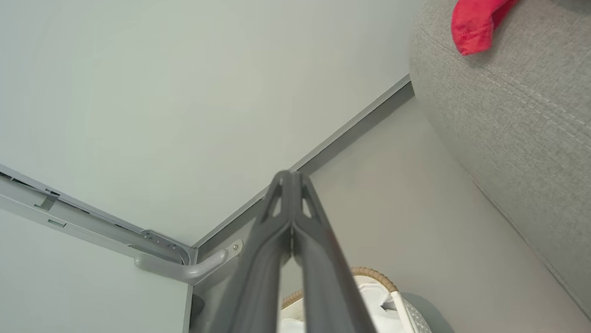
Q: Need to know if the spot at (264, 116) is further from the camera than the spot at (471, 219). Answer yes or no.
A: Yes
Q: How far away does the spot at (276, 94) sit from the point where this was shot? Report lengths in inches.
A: ~24.8 inches
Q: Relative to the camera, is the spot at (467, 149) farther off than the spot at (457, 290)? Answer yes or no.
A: No
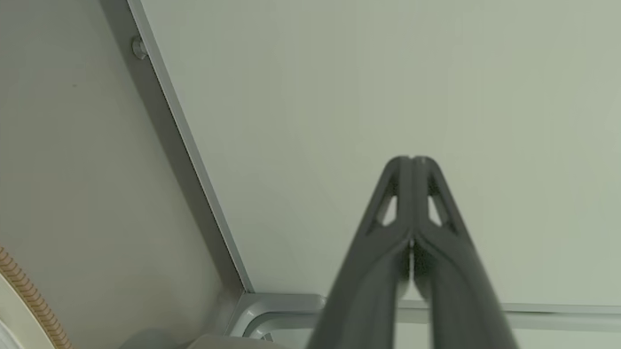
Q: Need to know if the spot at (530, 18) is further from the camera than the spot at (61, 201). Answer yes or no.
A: No
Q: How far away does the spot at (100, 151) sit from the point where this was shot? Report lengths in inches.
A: ~26.9 inches
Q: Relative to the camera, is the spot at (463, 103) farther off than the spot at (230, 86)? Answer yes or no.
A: No
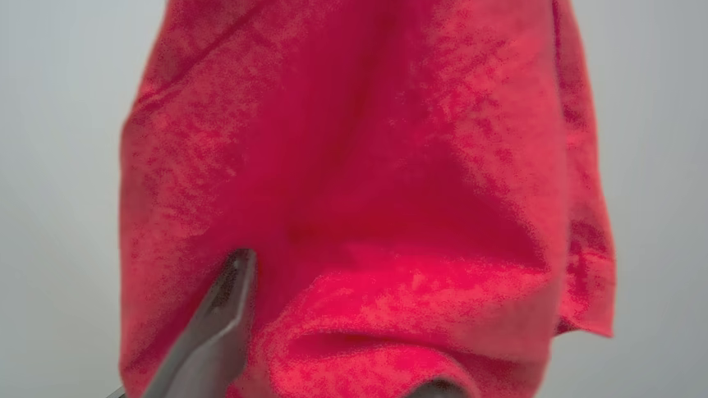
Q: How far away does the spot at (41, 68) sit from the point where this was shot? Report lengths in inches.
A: ~16.5 inches
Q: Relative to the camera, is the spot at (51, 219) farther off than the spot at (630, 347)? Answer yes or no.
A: No
